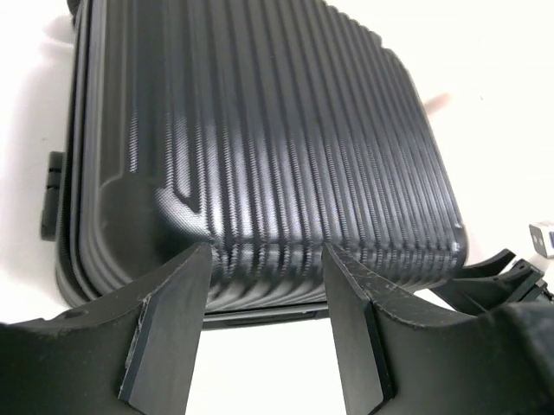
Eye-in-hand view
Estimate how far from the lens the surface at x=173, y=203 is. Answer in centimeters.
Approximately 19.8 cm.
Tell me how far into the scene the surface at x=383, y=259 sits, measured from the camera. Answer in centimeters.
Roughly 29.5 cm.
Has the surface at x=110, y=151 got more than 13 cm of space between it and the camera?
yes
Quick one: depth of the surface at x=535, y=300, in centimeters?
Roughly 40.3 cm from the viewpoint.
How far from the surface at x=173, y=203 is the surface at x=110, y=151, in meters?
It's about 0.049 m.
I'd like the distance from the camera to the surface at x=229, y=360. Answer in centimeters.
It's roughly 39.4 cm from the lens.
